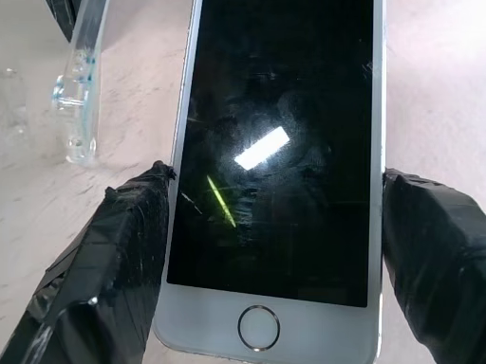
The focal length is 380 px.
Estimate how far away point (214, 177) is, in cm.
10.1
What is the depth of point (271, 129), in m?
0.101
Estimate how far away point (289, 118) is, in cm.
10.0
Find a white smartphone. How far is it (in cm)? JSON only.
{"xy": [271, 283], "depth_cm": 9.0}
